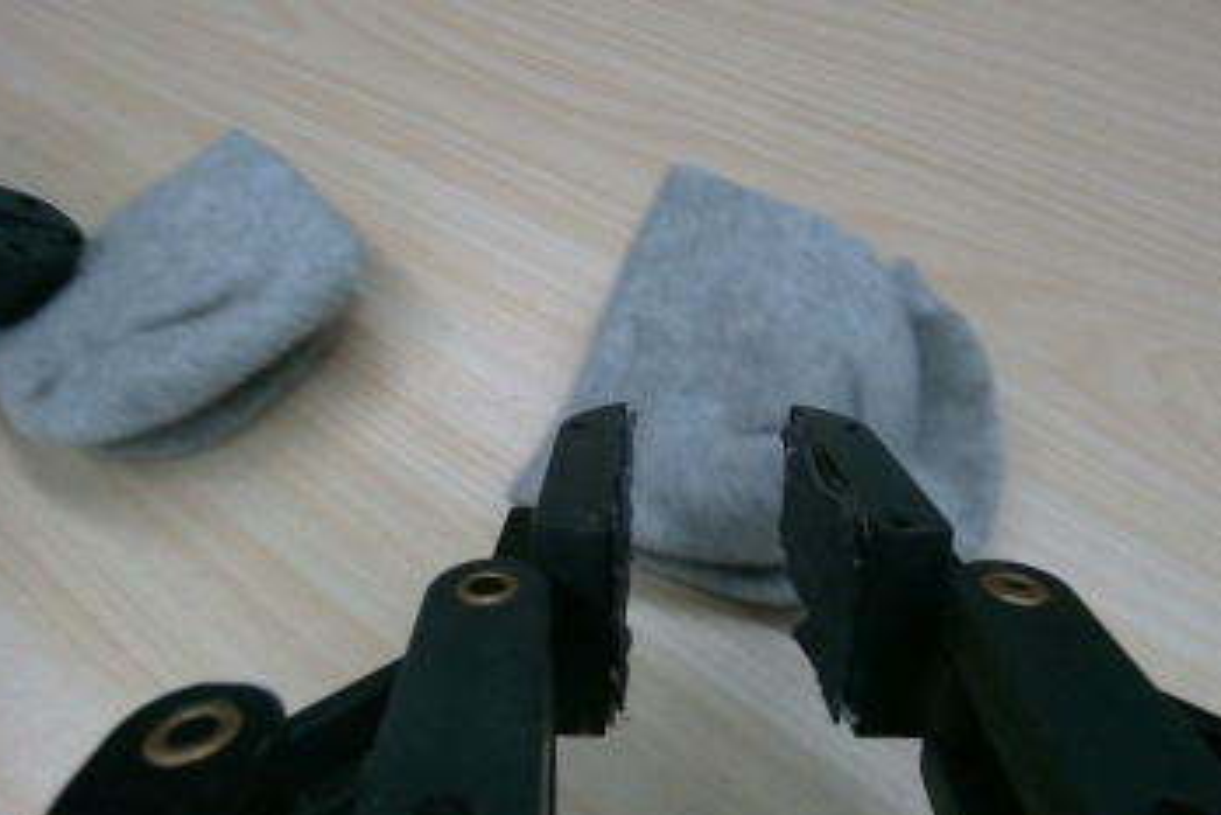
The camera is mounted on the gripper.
The unlabelled grey sock at [183, 330] — how wide is it in reality? Roughly is fine.
Answer:
8 cm
Estimate the camera's range to the unlabelled grey sock at [183, 330]. Roughly is fine.
Answer:
16 cm
